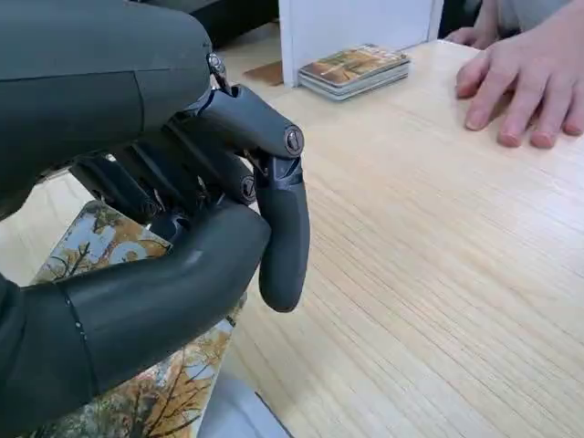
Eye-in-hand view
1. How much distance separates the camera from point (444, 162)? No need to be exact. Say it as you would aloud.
ten inches
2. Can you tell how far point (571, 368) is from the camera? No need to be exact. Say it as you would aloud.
six inches
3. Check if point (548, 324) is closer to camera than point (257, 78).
yep
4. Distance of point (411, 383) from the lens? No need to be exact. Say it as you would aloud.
six inches
